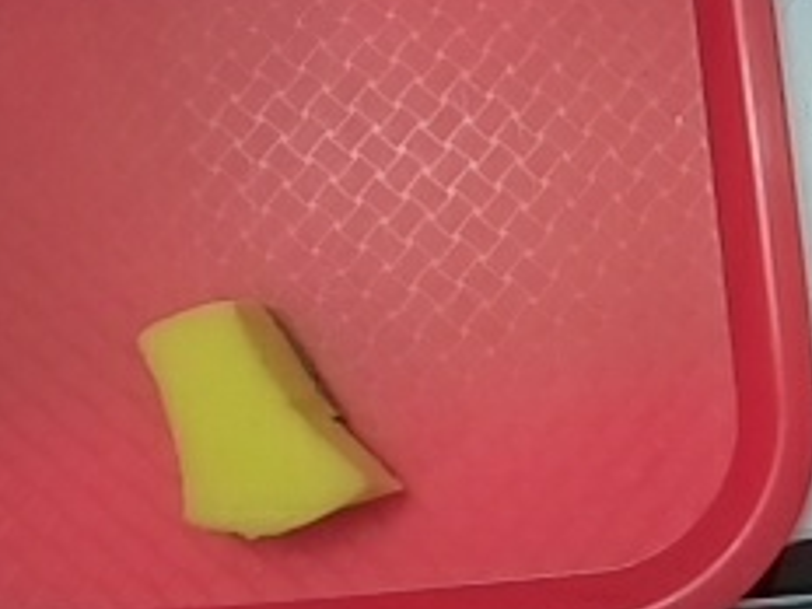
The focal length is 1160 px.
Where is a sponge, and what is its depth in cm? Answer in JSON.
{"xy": [260, 425], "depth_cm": 25.9}
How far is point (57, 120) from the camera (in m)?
0.29
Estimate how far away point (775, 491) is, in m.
0.27
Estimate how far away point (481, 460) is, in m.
0.29
